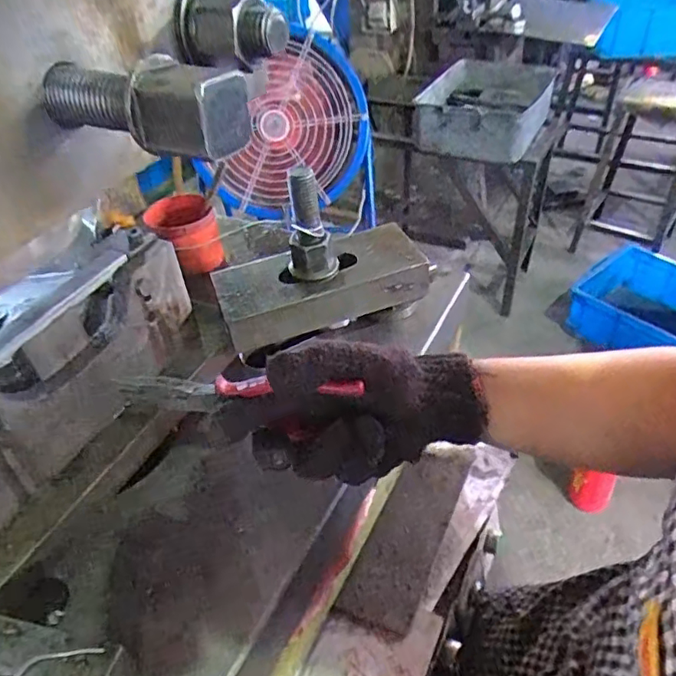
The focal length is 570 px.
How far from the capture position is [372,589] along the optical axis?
525 mm

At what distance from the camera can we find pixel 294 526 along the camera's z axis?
1.395ft

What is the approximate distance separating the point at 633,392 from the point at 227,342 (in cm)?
35.7

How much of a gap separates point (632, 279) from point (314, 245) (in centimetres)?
184.6

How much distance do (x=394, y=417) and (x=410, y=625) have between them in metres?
0.238

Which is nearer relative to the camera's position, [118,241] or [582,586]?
[118,241]

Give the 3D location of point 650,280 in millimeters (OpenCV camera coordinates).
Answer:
(1102, -204, 1995)

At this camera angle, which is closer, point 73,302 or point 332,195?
point 73,302

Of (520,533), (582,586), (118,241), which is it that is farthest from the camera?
(520,533)

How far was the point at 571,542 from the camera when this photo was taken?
132.0 cm

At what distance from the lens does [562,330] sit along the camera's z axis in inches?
76.60

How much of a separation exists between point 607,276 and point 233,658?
6.287ft

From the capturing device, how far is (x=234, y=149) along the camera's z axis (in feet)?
0.720

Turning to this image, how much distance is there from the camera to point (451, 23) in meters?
2.229

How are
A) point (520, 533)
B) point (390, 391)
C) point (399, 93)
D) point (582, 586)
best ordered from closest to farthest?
point (390, 391) < point (582, 586) < point (520, 533) < point (399, 93)

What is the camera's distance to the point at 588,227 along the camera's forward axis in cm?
245.2

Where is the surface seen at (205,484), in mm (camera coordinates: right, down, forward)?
(-107, 118, 458)

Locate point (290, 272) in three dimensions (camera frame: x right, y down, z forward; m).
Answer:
(-0.046, -0.063, 0.541)

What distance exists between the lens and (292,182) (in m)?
0.476

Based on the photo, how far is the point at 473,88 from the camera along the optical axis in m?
1.983

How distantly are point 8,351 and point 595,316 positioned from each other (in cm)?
177.4

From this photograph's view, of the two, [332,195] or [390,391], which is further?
[332,195]

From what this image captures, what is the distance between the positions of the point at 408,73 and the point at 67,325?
6.881 ft
